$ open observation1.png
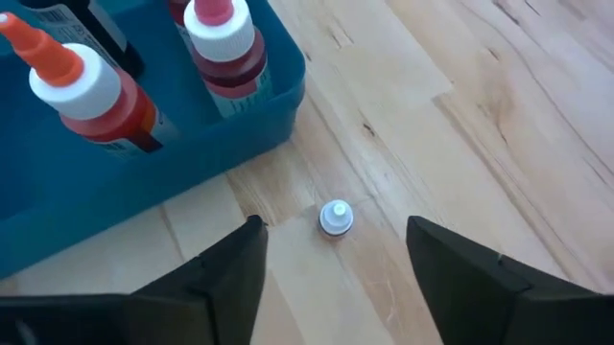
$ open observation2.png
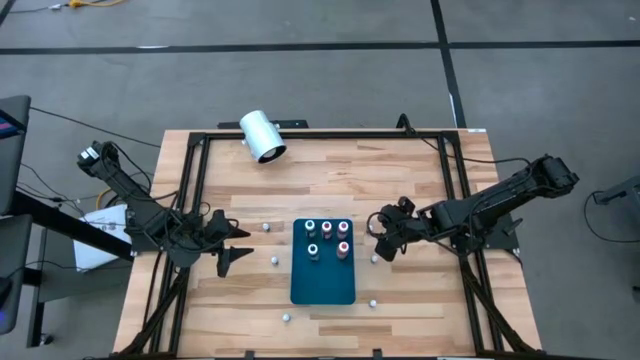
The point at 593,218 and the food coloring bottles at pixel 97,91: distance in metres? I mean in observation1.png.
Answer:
Roughly 0.278 m.
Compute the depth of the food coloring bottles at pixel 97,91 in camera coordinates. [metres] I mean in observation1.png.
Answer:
Roughly 0.119 m.
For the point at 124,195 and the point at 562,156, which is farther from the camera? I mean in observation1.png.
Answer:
The point at 562,156.
